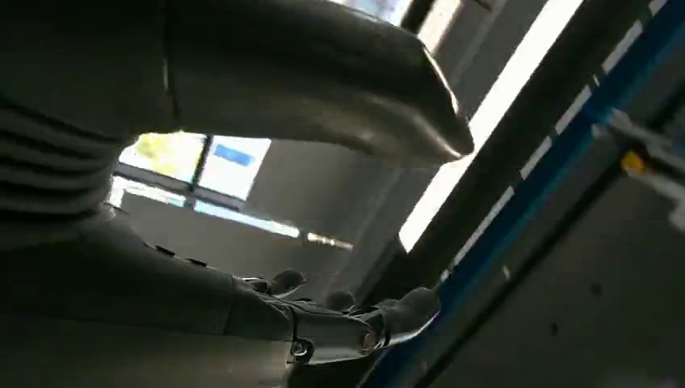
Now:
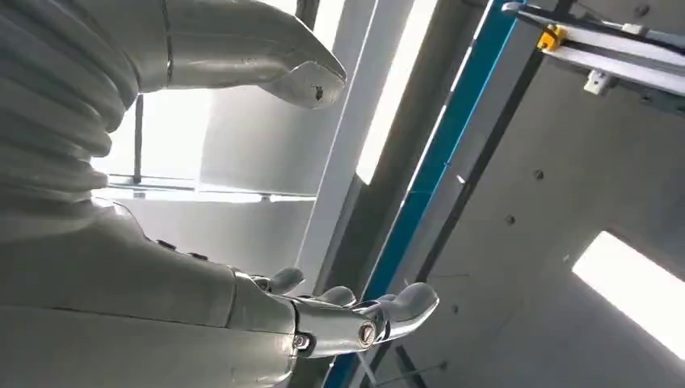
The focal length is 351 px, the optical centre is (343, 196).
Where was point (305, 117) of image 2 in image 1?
[361, 168]
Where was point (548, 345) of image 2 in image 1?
out of view
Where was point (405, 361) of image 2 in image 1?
out of view
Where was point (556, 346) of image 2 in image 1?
out of view
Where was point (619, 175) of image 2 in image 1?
out of view
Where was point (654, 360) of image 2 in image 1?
out of view
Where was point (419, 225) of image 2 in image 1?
[451, 307]
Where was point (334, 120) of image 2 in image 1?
[389, 176]
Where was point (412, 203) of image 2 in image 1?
[448, 282]
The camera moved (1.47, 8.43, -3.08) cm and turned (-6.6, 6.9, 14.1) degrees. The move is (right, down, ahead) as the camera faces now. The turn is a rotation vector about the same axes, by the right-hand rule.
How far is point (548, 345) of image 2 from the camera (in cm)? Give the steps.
Same point in image 1: out of view, so can't triangulate
Depth: about 176.7 cm
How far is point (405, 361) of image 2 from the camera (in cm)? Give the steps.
Same point in image 1: out of view, so can't triangulate
Depth: about 263.7 cm
